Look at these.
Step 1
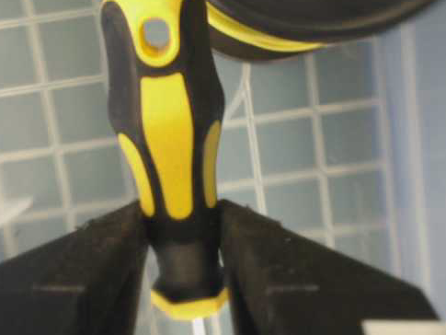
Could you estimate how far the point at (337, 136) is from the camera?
~22.6 centimetres.
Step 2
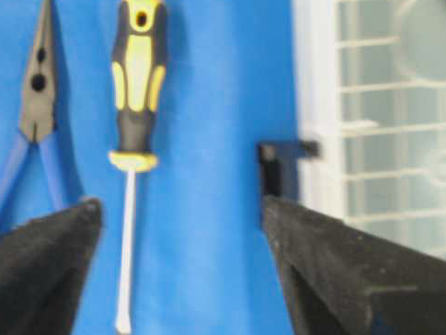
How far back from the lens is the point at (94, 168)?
~30.8 centimetres.
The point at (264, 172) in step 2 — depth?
~30.9 centimetres.
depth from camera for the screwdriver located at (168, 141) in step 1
~12.1 centimetres.
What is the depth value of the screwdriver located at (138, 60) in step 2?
~27.9 centimetres.
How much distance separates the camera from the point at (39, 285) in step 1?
~8.9 centimetres.
